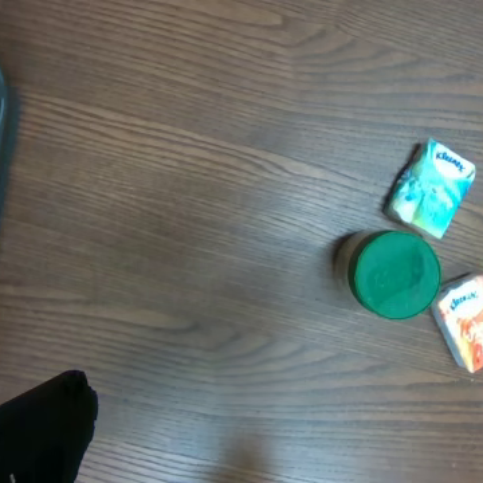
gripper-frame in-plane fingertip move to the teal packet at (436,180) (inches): right 4.4, then down 1.8
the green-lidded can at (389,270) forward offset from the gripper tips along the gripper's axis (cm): 20.4
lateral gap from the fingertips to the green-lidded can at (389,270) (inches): right 2.4
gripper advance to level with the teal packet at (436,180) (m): 0.289
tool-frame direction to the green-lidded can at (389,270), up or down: down
